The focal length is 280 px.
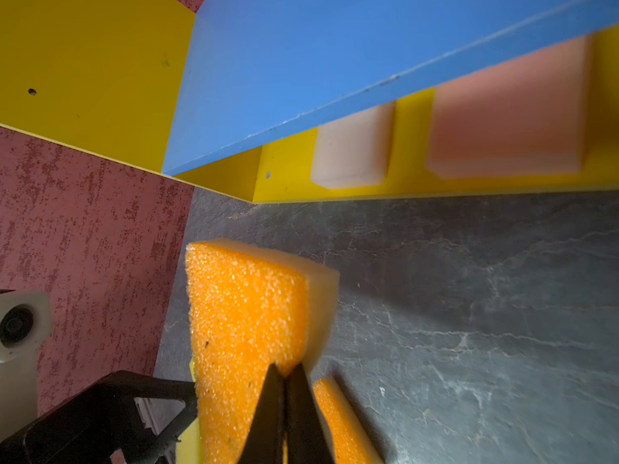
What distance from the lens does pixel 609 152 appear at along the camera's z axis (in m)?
0.159

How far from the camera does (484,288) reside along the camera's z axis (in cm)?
19.8

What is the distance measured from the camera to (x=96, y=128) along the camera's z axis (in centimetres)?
27.0

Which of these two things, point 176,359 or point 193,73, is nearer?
point 193,73

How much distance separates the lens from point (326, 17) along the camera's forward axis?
5.03 inches

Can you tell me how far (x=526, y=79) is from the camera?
16.2 centimetres

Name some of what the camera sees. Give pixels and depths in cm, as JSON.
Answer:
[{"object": "orange sponge", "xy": [245, 324], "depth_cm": 10.4}]

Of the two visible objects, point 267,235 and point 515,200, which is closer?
point 515,200

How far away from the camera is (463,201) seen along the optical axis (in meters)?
0.215

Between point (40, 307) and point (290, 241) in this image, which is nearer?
point (40, 307)

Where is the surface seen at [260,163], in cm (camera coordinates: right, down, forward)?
(-7.4, -9.6, 40.8)

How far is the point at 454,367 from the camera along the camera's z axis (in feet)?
0.663

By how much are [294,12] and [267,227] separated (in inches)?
10.53

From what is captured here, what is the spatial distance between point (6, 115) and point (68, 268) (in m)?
0.421

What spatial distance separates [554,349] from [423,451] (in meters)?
0.105

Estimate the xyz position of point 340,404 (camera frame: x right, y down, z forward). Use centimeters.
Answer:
(2.4, 13.5, 24.2)

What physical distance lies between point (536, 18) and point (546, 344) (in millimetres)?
166

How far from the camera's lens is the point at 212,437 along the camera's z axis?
0.426 feet
